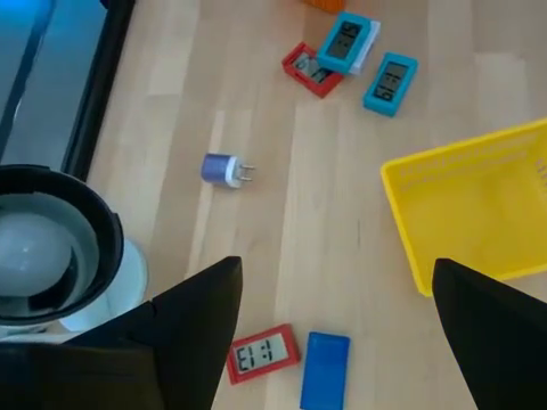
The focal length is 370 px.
If I'm looking through this camera, how far away is the point at <305, 19>? In cm, please. Answer in JSON.
=> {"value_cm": 44.0}
What's the as-the-crow-flies distance from the point at <243, 366> to the point at <358, 214>? In cm, please. Answer in JSON.
=> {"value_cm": 17.3}
Would you say the point at <243, 366> or the point at <2, 210> is farther from the camera? Answer in JSON.
=> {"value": "point at <243, 366>"}
Is the point at <301, 89> farther from the camera than the point at <173, 362>, or is it the other way around? Answer in JSON.
=> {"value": "point at <301, 89>"}
